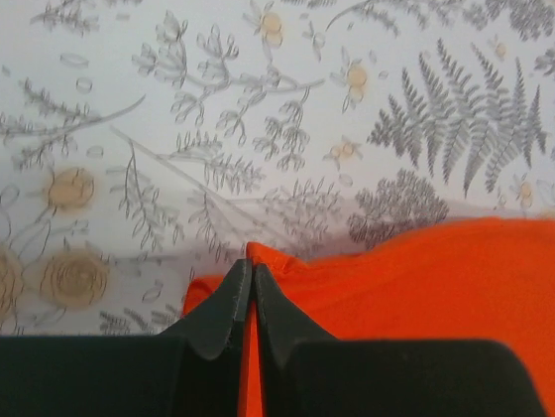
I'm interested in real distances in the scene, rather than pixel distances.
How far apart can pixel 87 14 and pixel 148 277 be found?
0.12 meters

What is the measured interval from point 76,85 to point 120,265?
3.28 inches

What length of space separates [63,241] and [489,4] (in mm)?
307

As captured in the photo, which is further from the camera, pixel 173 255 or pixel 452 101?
pixel 452 101

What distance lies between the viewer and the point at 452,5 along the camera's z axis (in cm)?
26.5

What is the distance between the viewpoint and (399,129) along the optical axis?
242mm

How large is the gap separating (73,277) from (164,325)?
0.05 m

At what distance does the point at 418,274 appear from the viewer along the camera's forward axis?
0.808 ft

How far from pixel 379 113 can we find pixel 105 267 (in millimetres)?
174

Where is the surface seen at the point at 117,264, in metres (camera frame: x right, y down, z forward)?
(-0.074, 0.026, 0.173)

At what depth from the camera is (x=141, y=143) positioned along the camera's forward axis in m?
0.18

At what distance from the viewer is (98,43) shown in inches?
6.89

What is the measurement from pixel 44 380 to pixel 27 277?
0.16 meters

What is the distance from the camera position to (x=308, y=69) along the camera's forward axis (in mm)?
219

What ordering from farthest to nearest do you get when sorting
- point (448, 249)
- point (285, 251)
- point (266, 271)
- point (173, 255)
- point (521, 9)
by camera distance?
point (521, 9) > point (448, 249) > point (285, 251) > point (173, 255) > point (266, 271)

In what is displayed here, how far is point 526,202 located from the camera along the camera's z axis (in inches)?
11.22

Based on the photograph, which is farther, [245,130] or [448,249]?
[448,249]

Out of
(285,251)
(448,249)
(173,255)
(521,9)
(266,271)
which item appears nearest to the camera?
(266,271)

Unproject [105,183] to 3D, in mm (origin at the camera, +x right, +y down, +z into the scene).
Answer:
(-79, -12, 173)

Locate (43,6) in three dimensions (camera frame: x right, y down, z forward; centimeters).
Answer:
(-10.3, -8.9, 16.7)

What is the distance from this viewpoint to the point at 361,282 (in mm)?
223

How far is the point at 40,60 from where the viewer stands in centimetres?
16.5

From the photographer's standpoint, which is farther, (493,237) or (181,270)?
(493,237)
